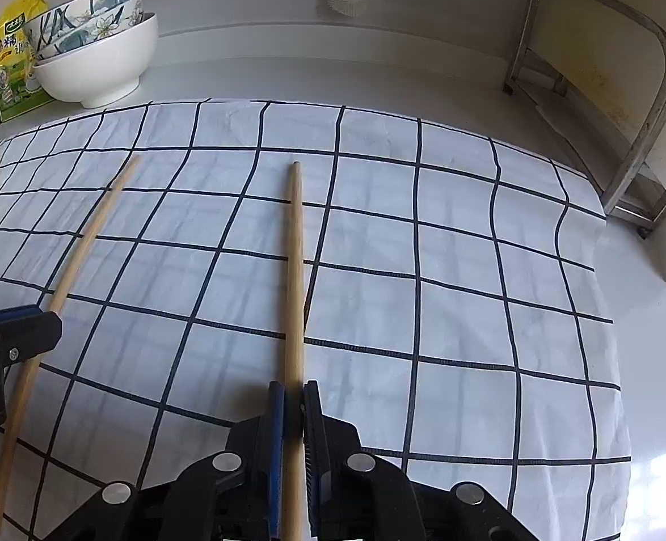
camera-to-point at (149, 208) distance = 0.176m.
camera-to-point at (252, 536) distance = 0.057m.
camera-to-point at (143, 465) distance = 0.100m.
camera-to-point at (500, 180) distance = 0.181m.
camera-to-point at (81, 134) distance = 0.212m.
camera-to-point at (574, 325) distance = 0.152m.
